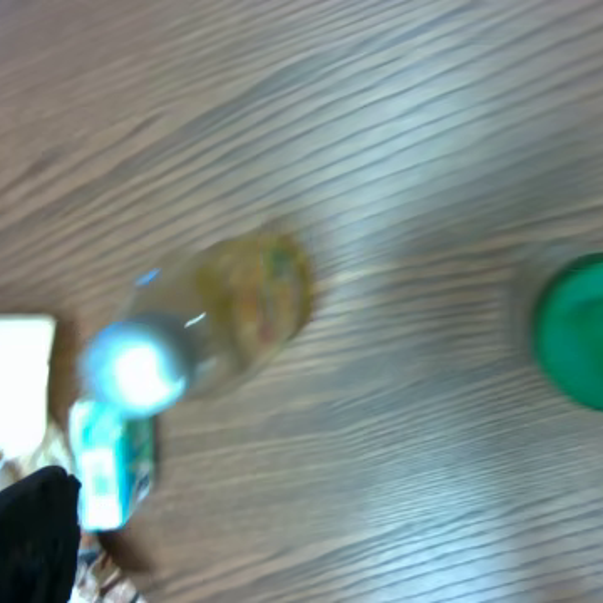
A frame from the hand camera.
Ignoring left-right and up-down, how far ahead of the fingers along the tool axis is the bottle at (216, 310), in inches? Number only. 4.2
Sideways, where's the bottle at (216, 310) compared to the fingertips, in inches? left: 2.1
